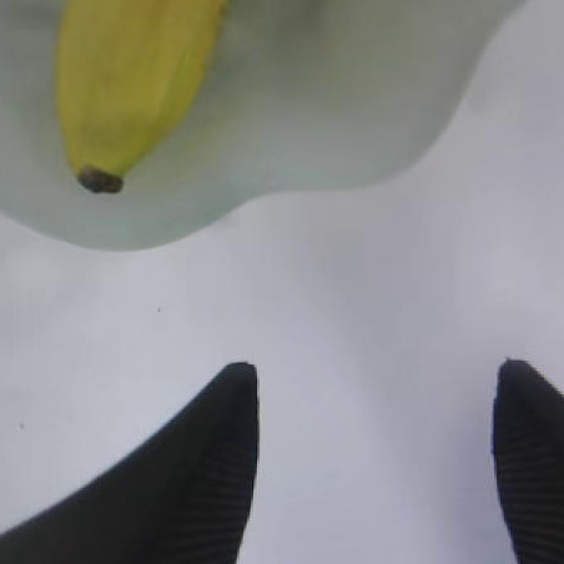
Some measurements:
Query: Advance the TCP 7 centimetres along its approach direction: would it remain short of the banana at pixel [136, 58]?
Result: Nope.
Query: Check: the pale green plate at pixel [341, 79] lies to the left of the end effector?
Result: Yep.
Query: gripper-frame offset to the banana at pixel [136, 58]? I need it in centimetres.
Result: 5.6 centimetres to the left, 6.2 centimetres up, 4.8 centimetres forward.
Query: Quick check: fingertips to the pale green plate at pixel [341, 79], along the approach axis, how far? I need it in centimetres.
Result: 10.7 centimetres.
